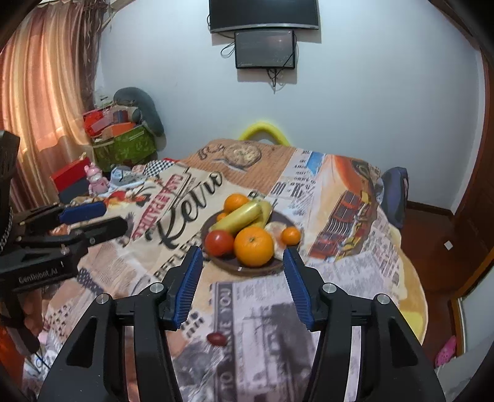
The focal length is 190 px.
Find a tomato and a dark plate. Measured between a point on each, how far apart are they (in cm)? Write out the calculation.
Tomato: pixel (218, 242), depth ≈ 30.7 cm
Dark plate: pixel (230, 264), depth ≈ 30.9 cm
Difference across the image ≈ 4.3 cm
Depth difference = 30.9 - 30.7 = 0.2 cm
Straight-line distance = sqrt(difference across the image^2 + depth difference^2) = sqrt(4.3^2 + 0.2^2) = 4.3 cm
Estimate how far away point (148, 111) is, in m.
1.319
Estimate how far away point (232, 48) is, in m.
1.003
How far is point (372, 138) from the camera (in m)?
1.090
